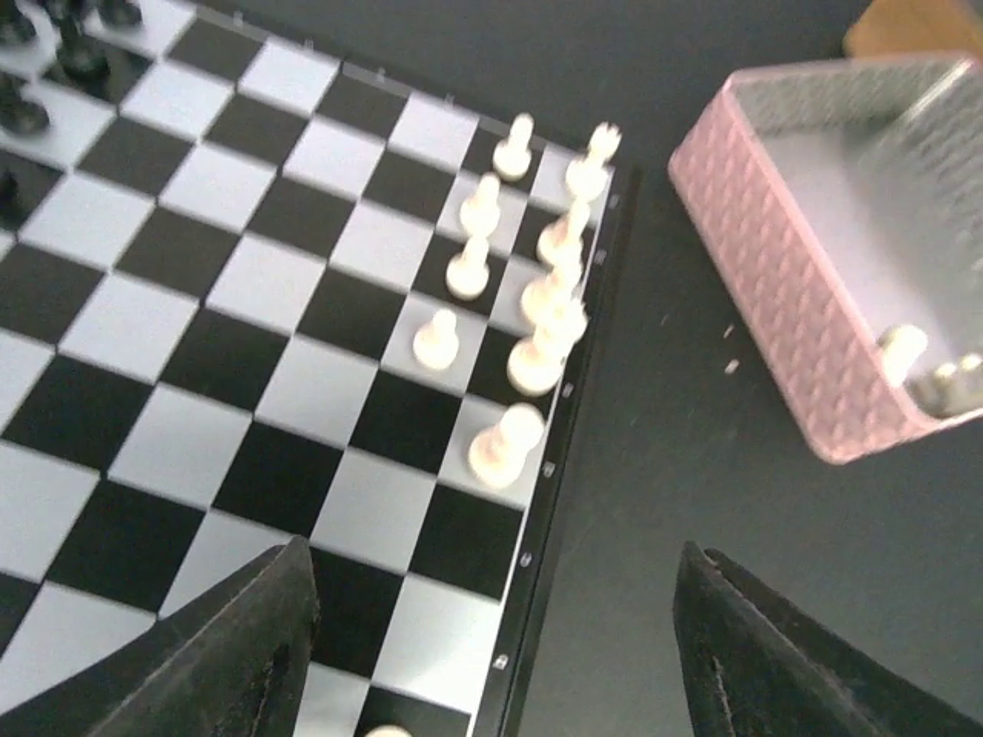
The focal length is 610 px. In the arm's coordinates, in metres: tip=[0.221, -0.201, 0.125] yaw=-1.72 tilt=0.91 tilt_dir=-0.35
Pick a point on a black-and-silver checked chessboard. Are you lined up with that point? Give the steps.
Black-and-silver checked chessboard: at (234, 234)
Spot straight below the gripper: (416, 614)
Offset right in the image ≈ -0.075 m
Offset up in the image ≈ 0.127 m
Image right, in the arm's axes = (cos(yaw), sin(yaw)) = (cos(-1.72), sin(-1.72)) = (-0.149, -0.989)
Image up, in the arm's axes = (-sin(yaw), cos(yaw)) = (0.989, -0.149)
Move = offset right * image right + offset up * image up = -0.075 * (-0.149, -0.989) + 0.127 * (0.989, -0.149) = (0.137, 0.055) m
Target = tip + move = (0.221, -0.201) + (0.137, 0.055) = (0.358, -0.146) m
Length of the move = sqrt(0.137^2 + 0.055^2) = 0.148 m
Lined up (within 0.02 m)? 0.148 >= 0.02, so no
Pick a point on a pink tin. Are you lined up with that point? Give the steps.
Pink tin: at (827, 177)
Spot straight below the gripper: (416, 614)
Offset right in the image ≈ 0.210 m
Offset up in the image ≈ 0.225 m
Image right, in the arm's axes = (cos(yaw), sin(yaw)) = (cos(-1.72), sin(-1.72)) = (-0.149, -0.989)
Image up, in the arm's axes = (-sin(yaw), cos(yaw)) = (0.989, -0.149)
Move = offset right * image right + offset up * image up = 0.210 * (-0.149, -0.989) + 0.225 * (0.989, -0.149) = (0.191, -0.241) m
Target = tip + move = (0.221, -0.201) + (0.191, -0.241) = (0.412, -0.442) m
Length of the move = sqrt(0.191^2 + (-0.241)^2) = 0.308 m
Lined up (within 0.02 m)? 0.308 >= 0.02, so no
